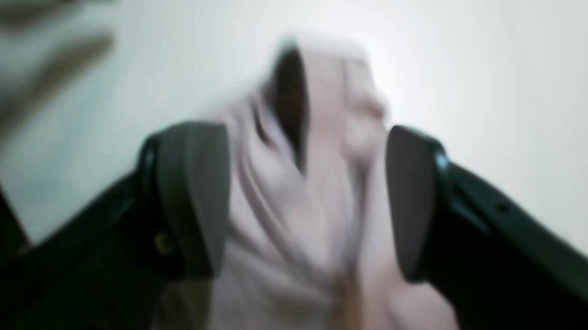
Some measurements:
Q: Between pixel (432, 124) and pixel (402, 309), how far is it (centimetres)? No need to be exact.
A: The distance is about 12 centimetres.
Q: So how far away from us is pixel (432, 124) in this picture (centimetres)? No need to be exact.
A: That's 24 centimetres.
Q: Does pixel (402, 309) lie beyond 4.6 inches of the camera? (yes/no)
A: Yes.
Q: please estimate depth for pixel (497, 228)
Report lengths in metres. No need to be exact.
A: Looks like 0.07 metres.
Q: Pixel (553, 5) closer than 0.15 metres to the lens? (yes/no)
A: No.
